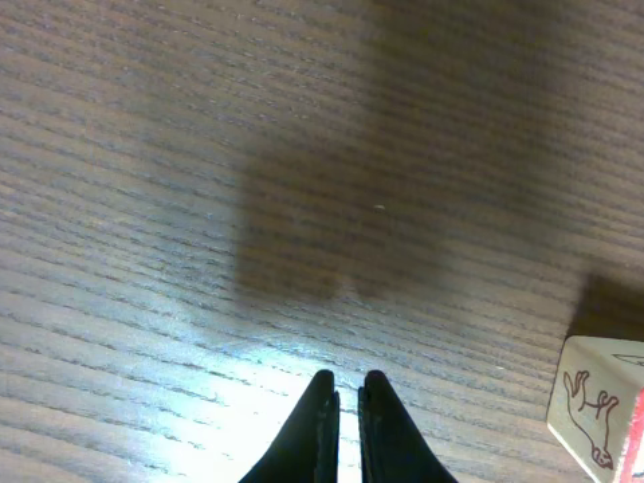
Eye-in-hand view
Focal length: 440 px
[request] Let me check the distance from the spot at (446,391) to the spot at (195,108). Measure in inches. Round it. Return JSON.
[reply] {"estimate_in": 4}
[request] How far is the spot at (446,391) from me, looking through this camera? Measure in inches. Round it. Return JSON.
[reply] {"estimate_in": 5}
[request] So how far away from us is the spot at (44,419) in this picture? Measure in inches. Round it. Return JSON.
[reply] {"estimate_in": 5}
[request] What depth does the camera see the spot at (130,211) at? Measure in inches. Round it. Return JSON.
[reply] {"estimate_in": 4}
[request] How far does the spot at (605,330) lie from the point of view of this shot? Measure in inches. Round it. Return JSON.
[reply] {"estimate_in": 5}
